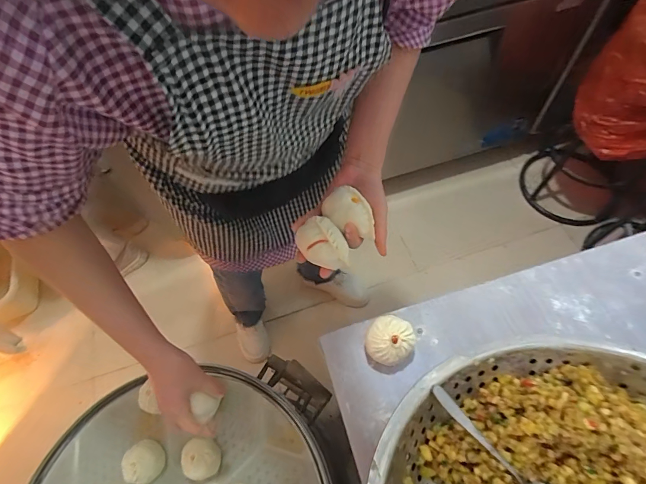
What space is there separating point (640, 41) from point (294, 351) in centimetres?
149.7

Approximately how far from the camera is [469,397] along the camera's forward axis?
16.68 inches

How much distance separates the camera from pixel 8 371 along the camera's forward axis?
4.528ft

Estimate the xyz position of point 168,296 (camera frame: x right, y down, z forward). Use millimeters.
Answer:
(-570, 199, 1382)

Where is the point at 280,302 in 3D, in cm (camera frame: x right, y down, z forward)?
(-16.1, 22.8, 141.1)

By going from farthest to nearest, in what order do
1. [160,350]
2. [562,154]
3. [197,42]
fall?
[562,154], [160,350], [197,42]

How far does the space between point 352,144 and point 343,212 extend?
113 mm

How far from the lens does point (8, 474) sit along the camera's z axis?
1.095 m

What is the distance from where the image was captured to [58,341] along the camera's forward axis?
4.557 ft

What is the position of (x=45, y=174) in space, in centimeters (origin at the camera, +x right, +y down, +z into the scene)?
(-22.6, -5.5, 30.5)

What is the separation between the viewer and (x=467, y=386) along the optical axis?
0.420 metres

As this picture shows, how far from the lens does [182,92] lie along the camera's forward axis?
0.856 ft

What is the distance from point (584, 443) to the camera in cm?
36.4

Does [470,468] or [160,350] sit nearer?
[470,468]

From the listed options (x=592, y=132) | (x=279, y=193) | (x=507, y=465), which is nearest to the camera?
(x=507, y=465)

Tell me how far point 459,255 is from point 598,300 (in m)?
0.925

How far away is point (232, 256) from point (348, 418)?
0.399m

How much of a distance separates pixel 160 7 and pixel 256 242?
1.813ft

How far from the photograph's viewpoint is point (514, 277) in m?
0.576

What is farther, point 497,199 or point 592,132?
point 497,199

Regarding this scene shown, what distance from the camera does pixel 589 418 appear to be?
0.366 metres

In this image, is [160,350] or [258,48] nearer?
[258,48]

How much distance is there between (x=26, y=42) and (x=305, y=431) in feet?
2.208
